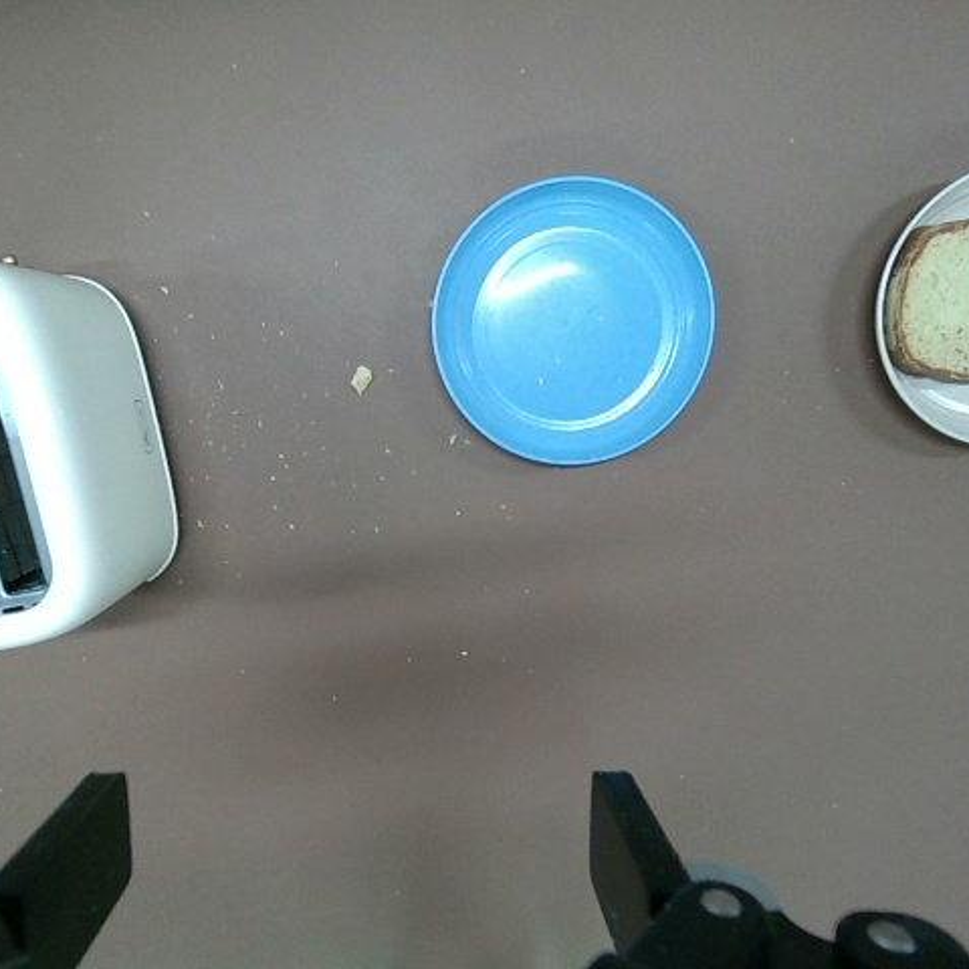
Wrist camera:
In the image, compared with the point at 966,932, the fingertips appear higher.
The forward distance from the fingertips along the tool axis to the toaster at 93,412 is 31.6cm.
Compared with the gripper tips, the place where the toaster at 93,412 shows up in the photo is higher.
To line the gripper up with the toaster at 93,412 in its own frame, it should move 18.3cm left and 8.3cm up.
